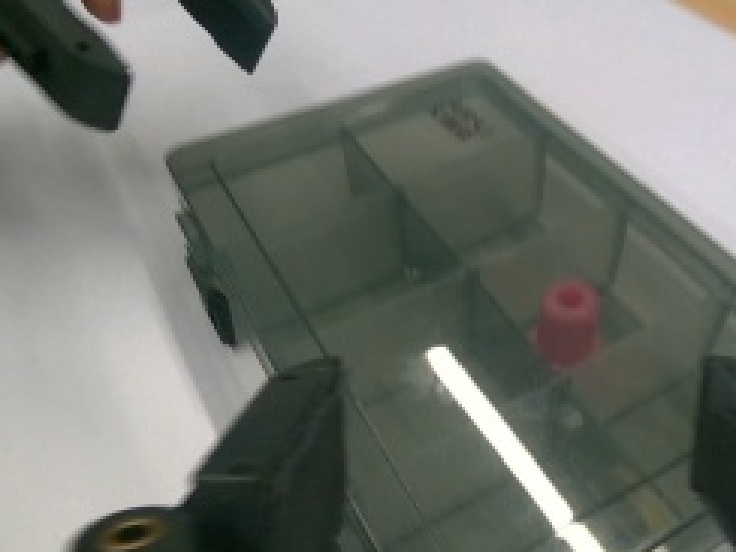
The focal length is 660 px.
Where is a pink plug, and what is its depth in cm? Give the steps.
Pixel: (568, 306)
Opposite edges: (540, 321), (597, 327)
Size in the image = sqrt((597 - 540)**2 + (327 - 321)**2) = 57 px
Real size ~ 1.7 cm
Distance = focal length * real size / size in the image = 660 * 1.7 / 57 = 19.7 cm
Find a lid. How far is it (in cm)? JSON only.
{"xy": [435, 245], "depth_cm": 21.8}
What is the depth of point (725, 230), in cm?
27.2
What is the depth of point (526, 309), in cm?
20.5
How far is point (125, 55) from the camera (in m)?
0.371
